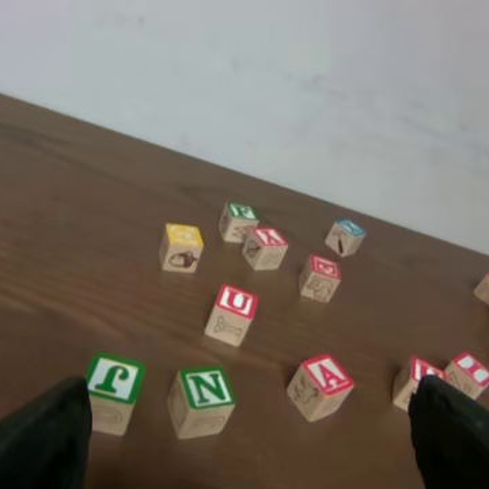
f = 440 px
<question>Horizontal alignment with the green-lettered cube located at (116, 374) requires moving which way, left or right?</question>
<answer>left</answer>
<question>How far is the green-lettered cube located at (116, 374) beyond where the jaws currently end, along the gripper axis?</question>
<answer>around 12.2 cm</answer>
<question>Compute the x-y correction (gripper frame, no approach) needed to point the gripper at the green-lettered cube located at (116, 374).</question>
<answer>7.4 cm to the left, then 10.5 cm down</answer>
